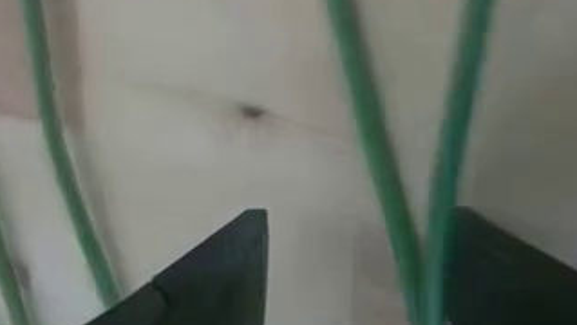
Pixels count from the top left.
the surface at (66, 80) ↔ the surface at (91, 114) distance ... 0.4 inches
camera range to the surface at (91, 114) ... 5.4 inches
dist the surface at (189, 51) to the surface at (219, 167) ... 1.0 inches
the surface at (66, 80) compared to the surface at (227, 257), nearer ... the surface at (227, 257)
